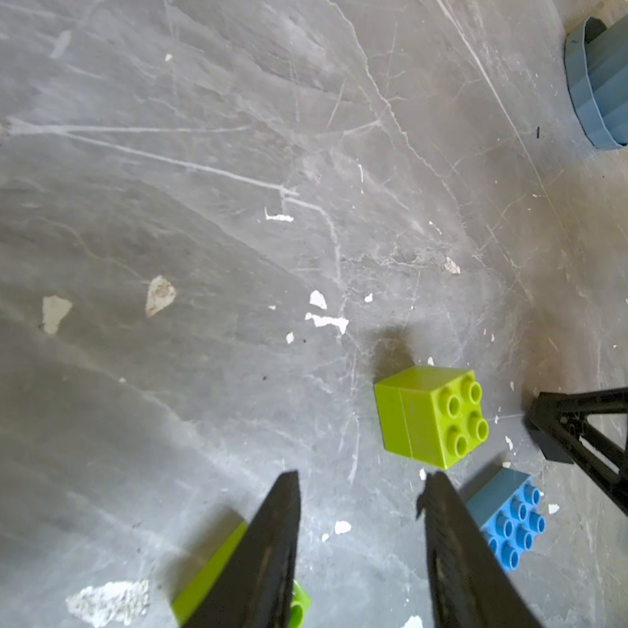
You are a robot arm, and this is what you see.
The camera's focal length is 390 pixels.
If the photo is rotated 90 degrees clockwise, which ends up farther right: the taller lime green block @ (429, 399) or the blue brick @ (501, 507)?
the taller lime green block

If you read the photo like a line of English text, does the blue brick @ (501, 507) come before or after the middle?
after

